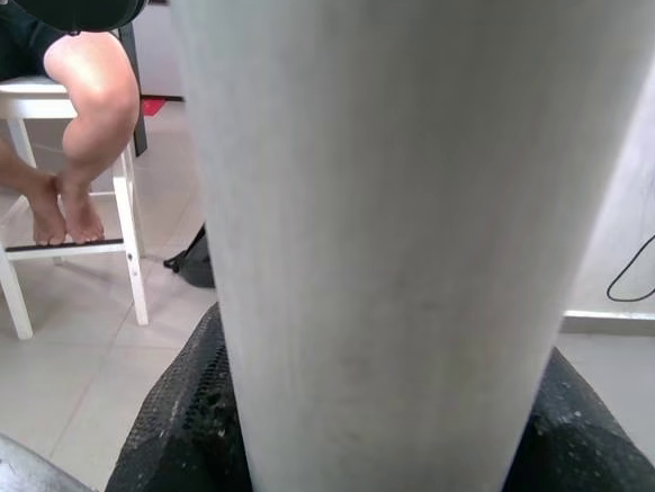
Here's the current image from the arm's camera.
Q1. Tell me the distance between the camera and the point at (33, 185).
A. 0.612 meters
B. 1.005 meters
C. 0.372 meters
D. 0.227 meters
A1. B

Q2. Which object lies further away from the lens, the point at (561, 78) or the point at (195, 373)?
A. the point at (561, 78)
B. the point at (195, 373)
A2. B

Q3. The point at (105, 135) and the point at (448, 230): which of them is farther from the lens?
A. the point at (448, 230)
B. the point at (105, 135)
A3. B

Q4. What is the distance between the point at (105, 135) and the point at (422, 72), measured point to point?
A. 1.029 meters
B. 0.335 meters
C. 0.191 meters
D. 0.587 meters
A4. A

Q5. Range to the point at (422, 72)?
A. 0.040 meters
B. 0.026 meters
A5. A

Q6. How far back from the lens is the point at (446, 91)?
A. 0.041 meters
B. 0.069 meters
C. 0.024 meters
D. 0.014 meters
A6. A

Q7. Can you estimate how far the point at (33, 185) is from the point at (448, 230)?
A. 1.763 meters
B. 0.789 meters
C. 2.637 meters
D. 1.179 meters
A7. D

